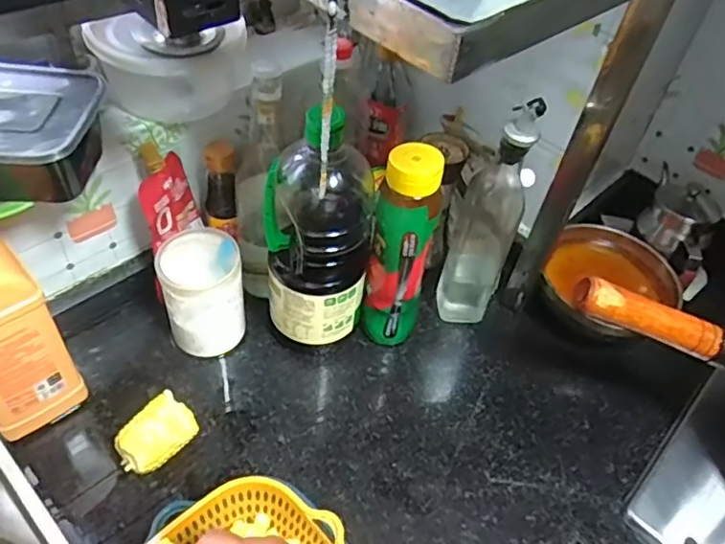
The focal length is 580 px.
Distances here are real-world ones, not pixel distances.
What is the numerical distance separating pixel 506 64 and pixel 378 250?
0.275m

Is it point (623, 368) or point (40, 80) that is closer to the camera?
point (40, 80)

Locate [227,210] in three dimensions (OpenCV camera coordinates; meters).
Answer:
(-0.156, -0.071, 0.674)

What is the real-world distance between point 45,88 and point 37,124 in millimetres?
57

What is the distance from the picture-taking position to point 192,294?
1.940ft

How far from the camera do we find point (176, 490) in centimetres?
55.5

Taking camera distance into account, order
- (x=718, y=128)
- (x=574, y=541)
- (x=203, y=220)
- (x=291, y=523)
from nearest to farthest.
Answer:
(x=291, y=523) → (x=574, y=541) → (x=203, y=220) → (x=718, y=128)

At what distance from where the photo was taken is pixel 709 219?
2.454 feet

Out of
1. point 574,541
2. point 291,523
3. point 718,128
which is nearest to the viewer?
point 291,523

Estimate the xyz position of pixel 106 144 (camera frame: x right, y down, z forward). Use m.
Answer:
(-0.255, -0.128, 0.582)

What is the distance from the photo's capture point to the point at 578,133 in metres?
0.591

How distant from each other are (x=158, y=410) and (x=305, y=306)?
173mm

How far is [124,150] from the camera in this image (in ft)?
1.953

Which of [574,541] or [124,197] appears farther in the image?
[124,197]

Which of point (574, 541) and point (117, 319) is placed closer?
point (574, 541)

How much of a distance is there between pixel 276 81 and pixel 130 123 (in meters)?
0.163

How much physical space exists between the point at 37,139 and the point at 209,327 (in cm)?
25.6

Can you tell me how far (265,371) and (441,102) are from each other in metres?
0.428

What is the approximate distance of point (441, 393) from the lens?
2.168 ft

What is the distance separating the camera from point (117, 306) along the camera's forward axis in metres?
0.679

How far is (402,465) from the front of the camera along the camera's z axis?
59.9 centimetres

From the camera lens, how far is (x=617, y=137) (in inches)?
35.93

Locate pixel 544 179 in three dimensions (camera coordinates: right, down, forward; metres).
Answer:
(0.222, -0.113, 0.710)
